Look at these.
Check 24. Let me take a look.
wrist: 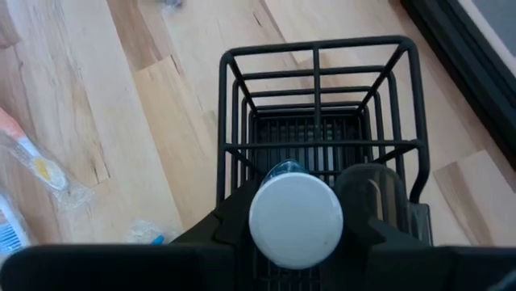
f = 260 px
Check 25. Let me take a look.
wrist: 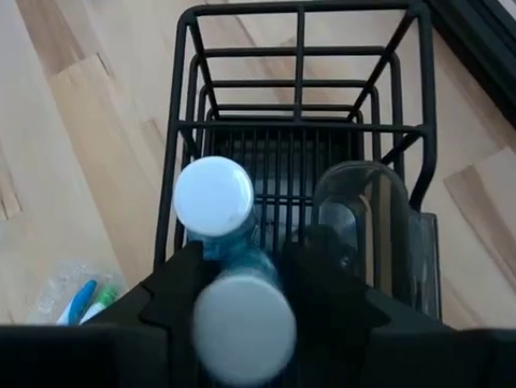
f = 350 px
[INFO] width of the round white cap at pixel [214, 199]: 2.1 cm.
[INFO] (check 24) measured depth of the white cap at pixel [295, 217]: 6.3 cm.
